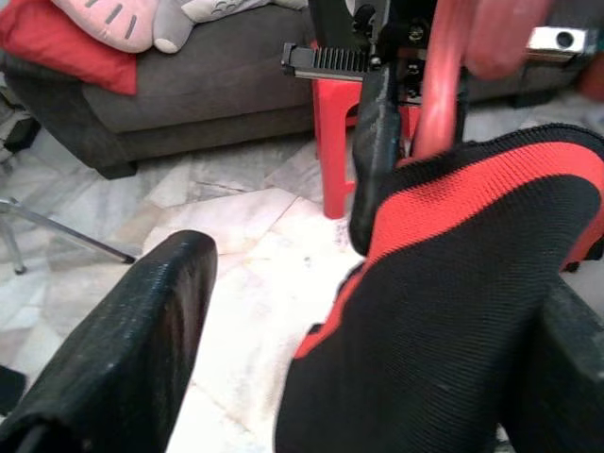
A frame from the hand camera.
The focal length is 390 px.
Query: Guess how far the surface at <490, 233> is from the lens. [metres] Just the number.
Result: 0.069
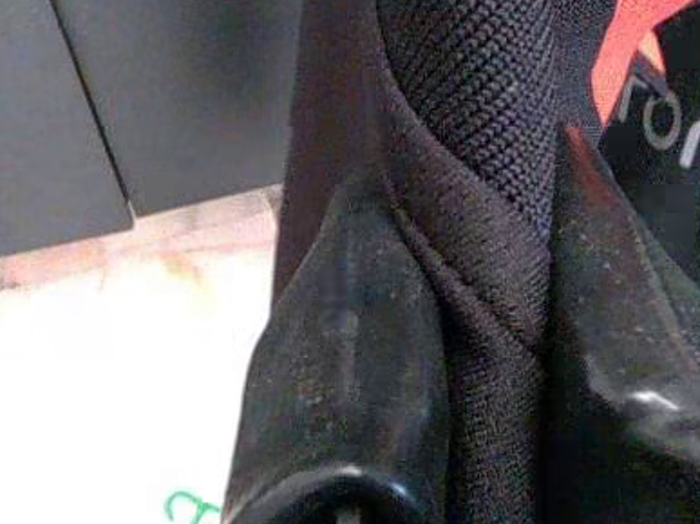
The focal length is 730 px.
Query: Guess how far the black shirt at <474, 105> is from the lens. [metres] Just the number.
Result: 0.065
